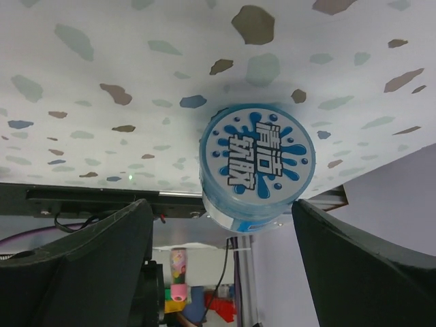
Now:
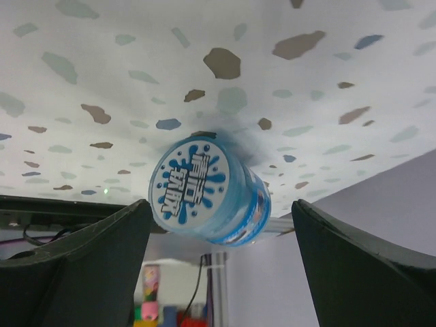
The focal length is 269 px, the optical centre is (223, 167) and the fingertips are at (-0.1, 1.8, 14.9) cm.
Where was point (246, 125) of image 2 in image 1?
[277, 98]
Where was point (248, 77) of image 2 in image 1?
[282, 40]
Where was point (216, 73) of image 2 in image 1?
[246, 38]
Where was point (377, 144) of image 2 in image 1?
[425, 114]
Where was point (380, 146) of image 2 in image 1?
[428, 117]
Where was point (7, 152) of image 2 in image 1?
[31, 141]
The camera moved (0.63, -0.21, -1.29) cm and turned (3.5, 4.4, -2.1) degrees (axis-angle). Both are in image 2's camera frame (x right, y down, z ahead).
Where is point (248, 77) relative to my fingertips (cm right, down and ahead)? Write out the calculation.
Same point in image 1: (282, 40)
Lens distortion: small
Without the rotation = (282, 40) rotated by (-3.5, -4.4, 2.1) degrees = (264, 63)
Disparity in x = 264 - 248 = 16 px
Pixels from centre = 264 - 223 = 41 px
Depth = (focal length * move right - pixels from centre * move ahead) / disparity = (269 * 0.63 - 41 * (-1.29)) / 16 = (169.47 - (-52.89)) / 16 = 222.36 / 16 = 13.9 cm
Right of the camera = (x - centre x) * depth / focal length = (248 - 223) * 13.9 / 269 = 1.3 cm
Down from the camera = (y - centre y) * depth / focal length = (77 - 167) * 13.9 / 269 = -4.7 cm
From the fingertips = (right, down, depth) - fingertips = (1.3, -4.7, 13.9) - (-0.1, 1.8, 14.9) = (1.4, -6.5, -1.0) cm
Between the fingers? no
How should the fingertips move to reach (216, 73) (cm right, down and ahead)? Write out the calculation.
Same point in image 1: (246, 38)
Lens distortion: small
Without the rotation = (246, 38) rotated by (-3.5, -4.4, 2.1) degrees = (229, 59)
Disparity in y = 59 - 73 = -14 px
Pixels from centre = 59 - 167 = -108 px
Depth = (focal length * move down - pixels from centre * move ahead) / disparity = (269 * (-0.21) - (-108) * (-1.29)) / (-14) = (-56.49 - 139.32) / (-14) = -195.81 / (-14) = 14.0 cm
Right of the camera = (x - centre x) * depth / focal length = (216 - 223) * 14.0 / 269 = -0.4 cm
Down from the camera = (y - centre y) * depth / focal length = (73 - 167) * 14.0 / 269 = -4.9 cm
From the fingertips = (right, down, depth) - fingertips = (-0.4, -4.9, 14.0) - (-0.1, 1.8, 14.9) = (-0.3, -6.7, -0.9) cm
Between the fingers? no
